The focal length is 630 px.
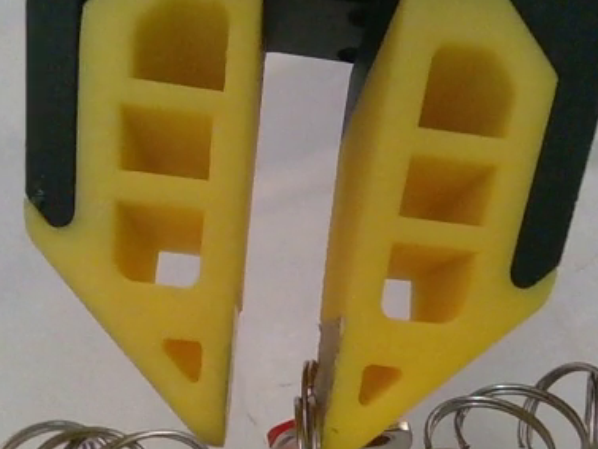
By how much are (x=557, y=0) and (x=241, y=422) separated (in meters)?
0.221

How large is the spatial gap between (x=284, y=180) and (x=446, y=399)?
14.2cm

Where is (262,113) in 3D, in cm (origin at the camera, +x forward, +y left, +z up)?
(36.0, 2.1, 6.3)

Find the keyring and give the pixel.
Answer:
(310, 418)

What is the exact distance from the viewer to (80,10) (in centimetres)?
7.4

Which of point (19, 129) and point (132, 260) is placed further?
point (19, 129)

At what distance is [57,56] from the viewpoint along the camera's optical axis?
0.074 meters

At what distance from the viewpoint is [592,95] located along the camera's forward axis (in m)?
0.077

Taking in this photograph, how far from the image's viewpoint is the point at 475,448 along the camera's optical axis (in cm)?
23.3

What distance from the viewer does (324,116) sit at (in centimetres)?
34.8

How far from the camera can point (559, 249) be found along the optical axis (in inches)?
3.13

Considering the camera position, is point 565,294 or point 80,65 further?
point 565,294

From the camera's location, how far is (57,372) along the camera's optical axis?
29.4 centimetres

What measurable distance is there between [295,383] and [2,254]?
190 mm

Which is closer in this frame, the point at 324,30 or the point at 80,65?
the point at 80,65

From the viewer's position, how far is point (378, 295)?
7.9 cm

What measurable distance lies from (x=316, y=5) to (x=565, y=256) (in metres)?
0.201

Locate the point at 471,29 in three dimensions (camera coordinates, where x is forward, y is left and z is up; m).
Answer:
(0.075, -0.021, 0.023)
